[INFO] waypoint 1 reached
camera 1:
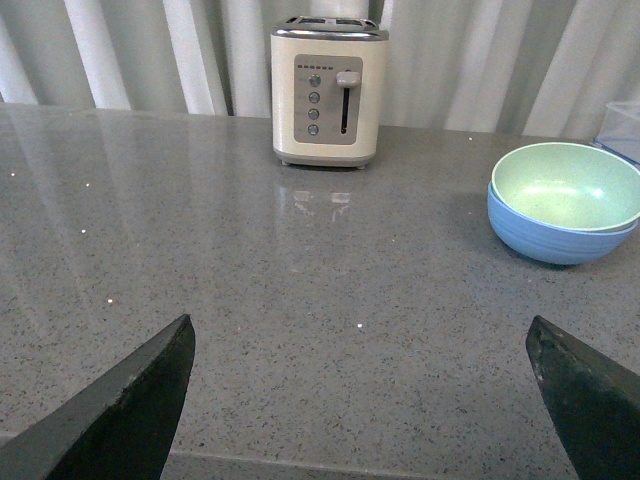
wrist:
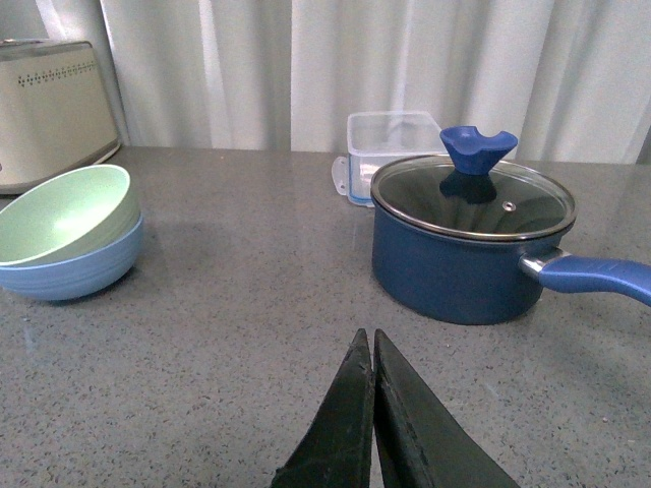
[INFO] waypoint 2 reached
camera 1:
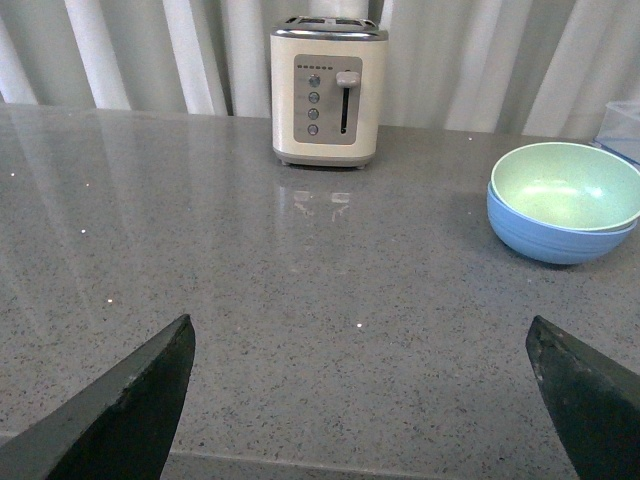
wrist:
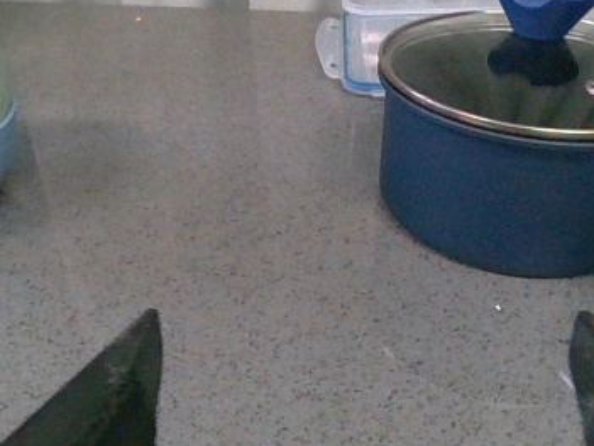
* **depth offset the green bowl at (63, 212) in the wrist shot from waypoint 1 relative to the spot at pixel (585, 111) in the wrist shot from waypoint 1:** -0.24 m
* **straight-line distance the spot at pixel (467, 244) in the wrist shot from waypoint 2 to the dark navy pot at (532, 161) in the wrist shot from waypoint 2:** 0.06 m
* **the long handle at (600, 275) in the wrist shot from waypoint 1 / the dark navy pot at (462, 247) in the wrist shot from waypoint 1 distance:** 0.08 m
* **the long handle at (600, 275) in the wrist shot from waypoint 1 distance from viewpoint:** 0.24 m
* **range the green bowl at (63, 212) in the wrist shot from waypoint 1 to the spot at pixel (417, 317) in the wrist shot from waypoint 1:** 0.36 m
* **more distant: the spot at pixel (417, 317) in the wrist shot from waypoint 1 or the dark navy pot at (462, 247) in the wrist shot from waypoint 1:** the spot at pixel (417, 317) in the wrist shot from waypoint 1
